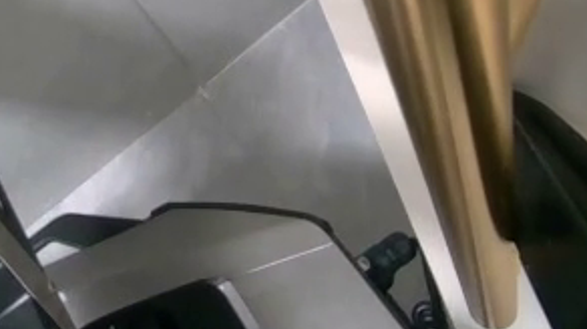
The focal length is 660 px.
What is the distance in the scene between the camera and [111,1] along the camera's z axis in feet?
2.48

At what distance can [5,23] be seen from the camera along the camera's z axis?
0.70 meters

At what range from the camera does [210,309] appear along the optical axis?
0.59 m

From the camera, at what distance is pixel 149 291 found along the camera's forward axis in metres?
0.61

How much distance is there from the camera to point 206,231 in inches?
24.68

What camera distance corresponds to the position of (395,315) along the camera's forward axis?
22.11 inches

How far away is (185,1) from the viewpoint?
0.81 meters

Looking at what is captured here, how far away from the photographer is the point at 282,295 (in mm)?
586

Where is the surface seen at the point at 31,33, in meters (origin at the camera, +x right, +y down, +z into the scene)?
(-0.308, -0.155, 0.728)

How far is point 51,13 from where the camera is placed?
2.372 ft

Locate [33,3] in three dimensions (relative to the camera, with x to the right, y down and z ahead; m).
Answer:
(-0.293, -0.183, 0.698)

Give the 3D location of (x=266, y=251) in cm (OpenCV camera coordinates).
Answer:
(-2.7, 7.8, 60.3)
